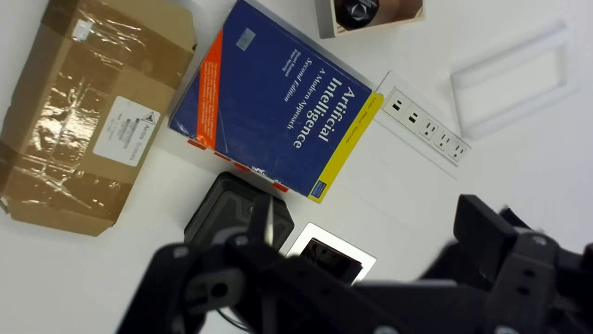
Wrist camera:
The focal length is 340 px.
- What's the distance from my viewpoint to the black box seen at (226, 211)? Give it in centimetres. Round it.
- 45 centimetres
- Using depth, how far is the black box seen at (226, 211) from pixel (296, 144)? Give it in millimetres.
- 134 millimetres
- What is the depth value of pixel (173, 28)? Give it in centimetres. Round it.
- 40 centimetres
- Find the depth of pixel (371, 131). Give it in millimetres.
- 556 millimetres
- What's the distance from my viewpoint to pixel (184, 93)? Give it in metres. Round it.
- 0.44 metres
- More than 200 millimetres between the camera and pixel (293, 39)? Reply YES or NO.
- YES
